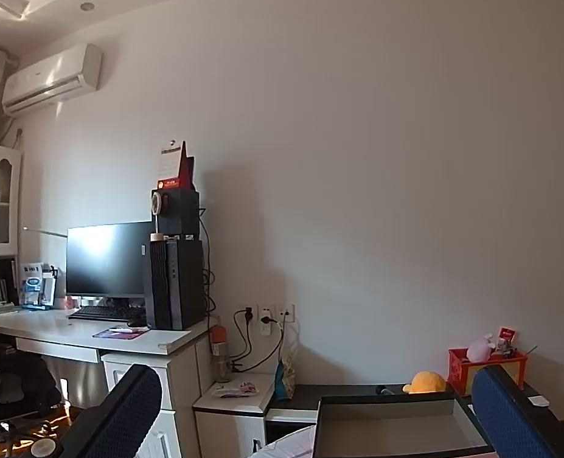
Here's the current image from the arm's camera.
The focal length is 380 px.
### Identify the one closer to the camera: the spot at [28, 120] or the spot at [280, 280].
spot at [280, 280]

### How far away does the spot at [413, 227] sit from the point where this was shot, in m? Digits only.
1.62

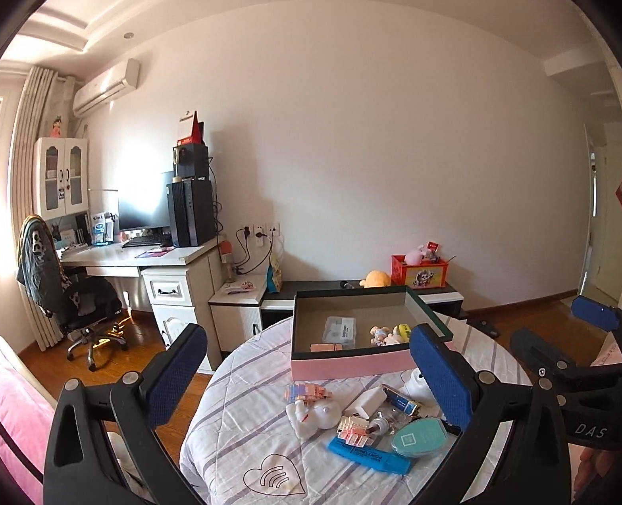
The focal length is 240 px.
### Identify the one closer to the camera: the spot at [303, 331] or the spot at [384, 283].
spot at [303, 331]

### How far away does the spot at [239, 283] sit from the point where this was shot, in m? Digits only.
1.46

